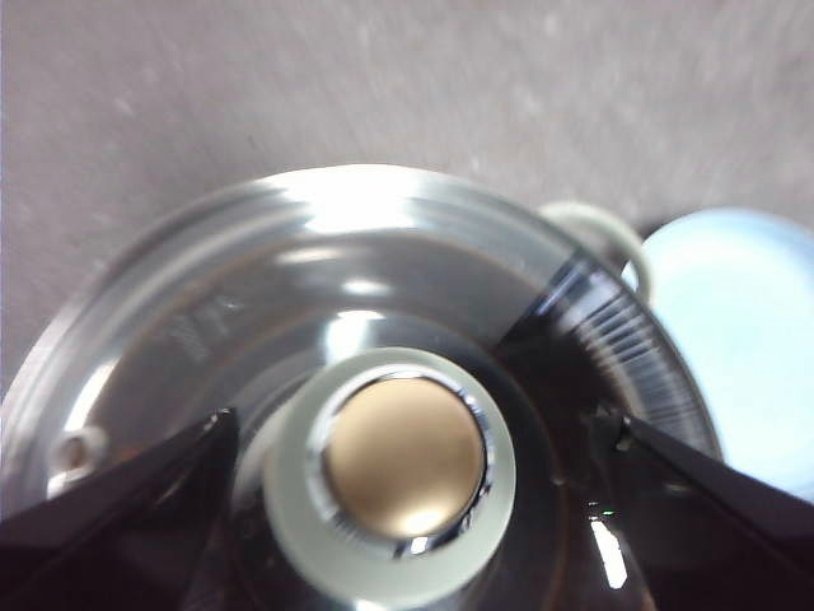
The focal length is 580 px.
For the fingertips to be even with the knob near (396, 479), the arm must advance 0.6 cm.
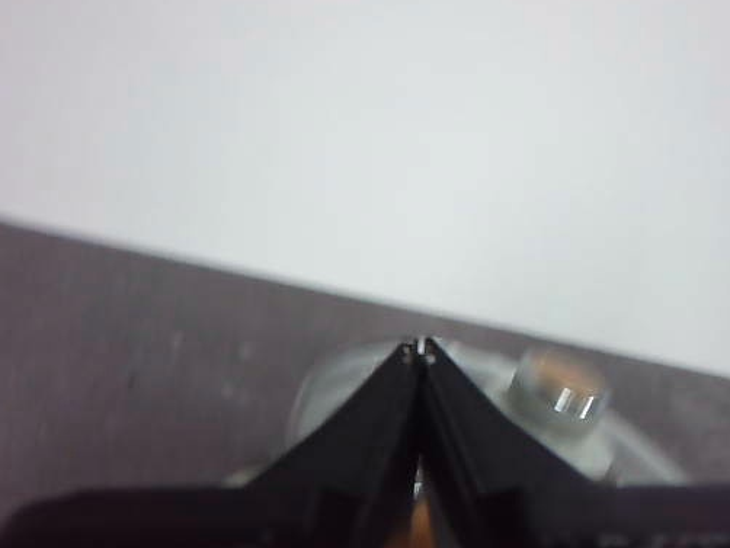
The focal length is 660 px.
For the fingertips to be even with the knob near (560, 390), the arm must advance 14.5 cm.
